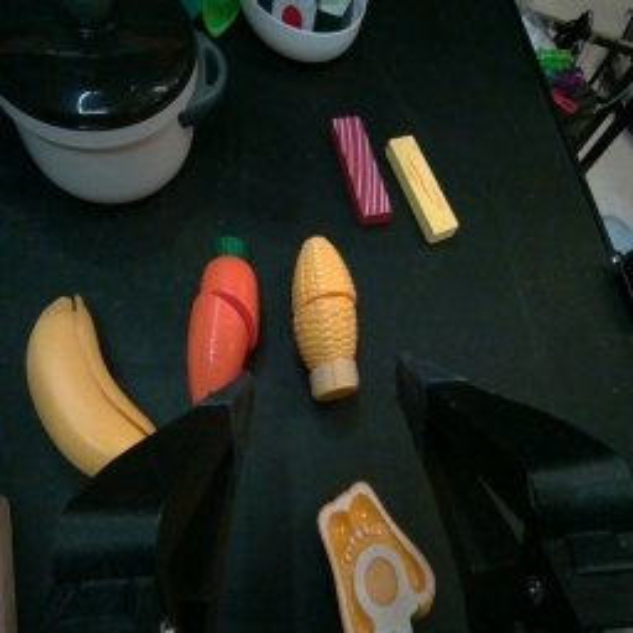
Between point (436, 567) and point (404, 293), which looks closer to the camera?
point (436, 567)

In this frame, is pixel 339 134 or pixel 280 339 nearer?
pixel 280 339

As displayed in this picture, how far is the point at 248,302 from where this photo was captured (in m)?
0.220

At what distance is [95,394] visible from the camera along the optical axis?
188 millimetres

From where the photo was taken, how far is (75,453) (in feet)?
0.594

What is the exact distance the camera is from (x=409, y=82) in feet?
1.213

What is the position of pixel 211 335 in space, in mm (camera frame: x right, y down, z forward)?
(-57, 6, 208)

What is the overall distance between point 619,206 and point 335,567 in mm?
2063

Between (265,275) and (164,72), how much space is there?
0.108 meters

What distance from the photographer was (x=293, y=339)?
0.828 ft

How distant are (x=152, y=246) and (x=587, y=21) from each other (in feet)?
3.367

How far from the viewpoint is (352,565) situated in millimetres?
195

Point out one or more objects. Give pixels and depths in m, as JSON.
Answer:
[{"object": "worktop", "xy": [493, 275], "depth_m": 0.309}]

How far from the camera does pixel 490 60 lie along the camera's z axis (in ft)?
1.358

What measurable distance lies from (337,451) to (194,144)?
0.646 feet

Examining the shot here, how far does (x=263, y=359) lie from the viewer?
0.243 m

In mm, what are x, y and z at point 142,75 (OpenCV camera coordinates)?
(-98, -102, 214)
